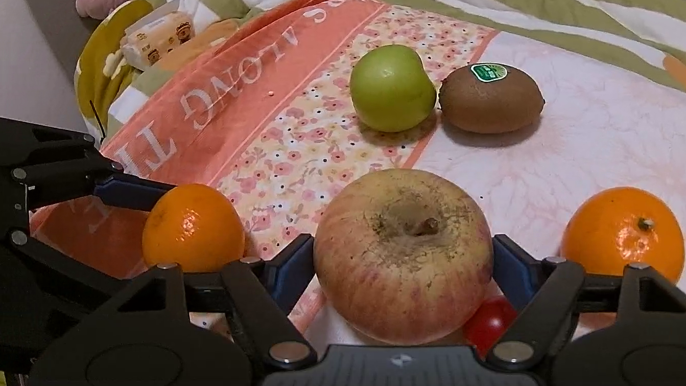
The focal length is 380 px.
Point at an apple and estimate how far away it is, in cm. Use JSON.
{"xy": [404, 248], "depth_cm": 11.4}
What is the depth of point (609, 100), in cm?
24.4
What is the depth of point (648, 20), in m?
0.588
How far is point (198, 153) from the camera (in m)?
0.232
